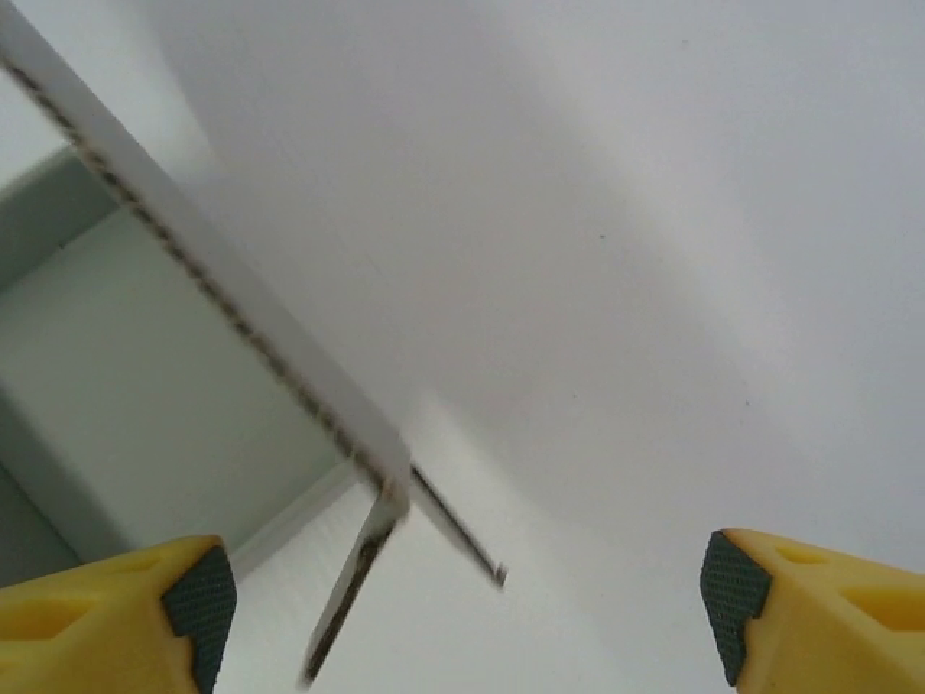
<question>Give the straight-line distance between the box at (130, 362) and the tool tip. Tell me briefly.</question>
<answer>I estimate 182 millimeters.</answer>
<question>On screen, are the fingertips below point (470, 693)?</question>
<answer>No.</answer>
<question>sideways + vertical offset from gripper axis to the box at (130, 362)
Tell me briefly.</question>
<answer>You'd move 131 millimeters left and 28 millimeters down.</answer>
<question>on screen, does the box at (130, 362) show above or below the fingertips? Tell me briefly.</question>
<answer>In the photo, the box at (130, 362) is above the fingertips.</answer>
